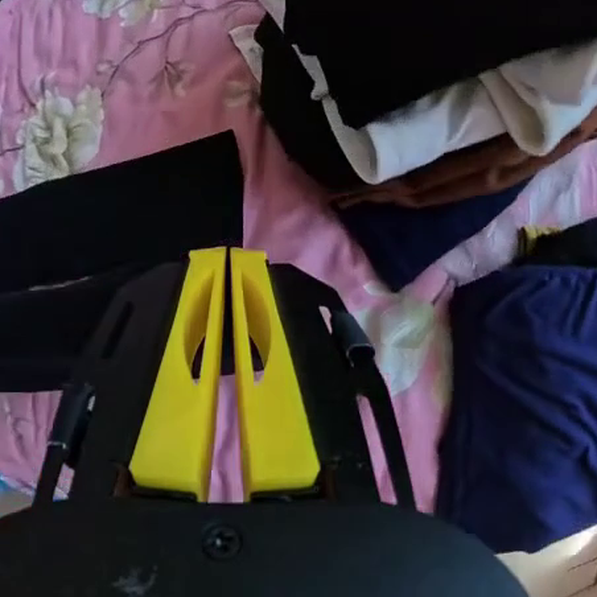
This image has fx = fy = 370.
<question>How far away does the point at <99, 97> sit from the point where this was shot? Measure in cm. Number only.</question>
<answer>36.5</answer>
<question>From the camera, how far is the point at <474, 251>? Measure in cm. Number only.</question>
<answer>30.5</answer>
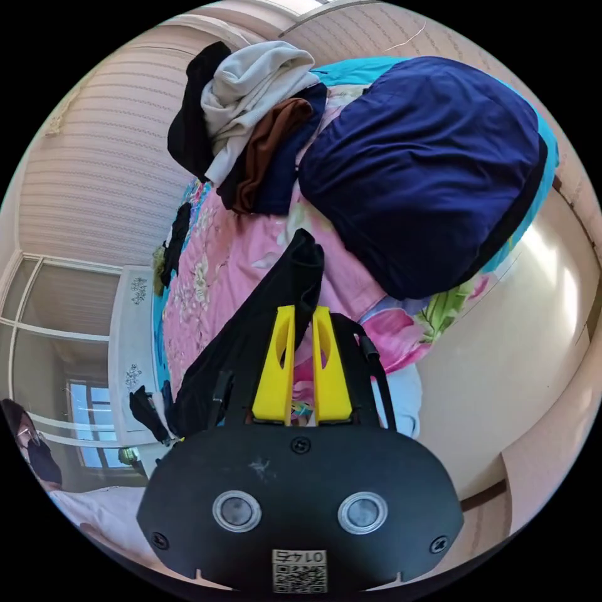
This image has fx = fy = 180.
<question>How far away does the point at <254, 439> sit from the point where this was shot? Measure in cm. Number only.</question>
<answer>4.4</answer>
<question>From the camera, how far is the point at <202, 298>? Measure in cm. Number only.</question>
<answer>52.2</answer>
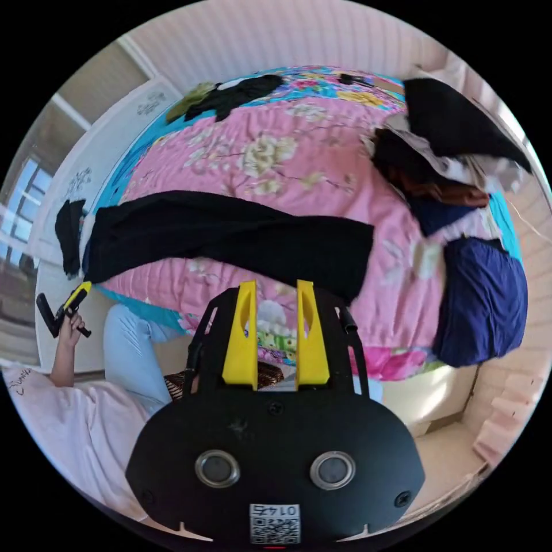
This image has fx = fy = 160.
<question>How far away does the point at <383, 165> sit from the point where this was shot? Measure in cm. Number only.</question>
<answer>25.4</answer>
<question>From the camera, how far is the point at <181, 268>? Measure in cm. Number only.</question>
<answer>33.0</answer>
